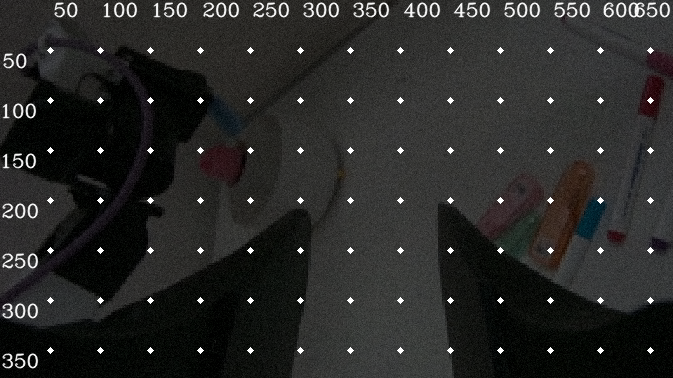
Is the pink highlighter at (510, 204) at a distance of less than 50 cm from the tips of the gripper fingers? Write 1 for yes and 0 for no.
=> 1
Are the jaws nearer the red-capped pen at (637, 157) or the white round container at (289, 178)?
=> red-capped pen
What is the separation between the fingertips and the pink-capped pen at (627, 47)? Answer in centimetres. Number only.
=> 31.0
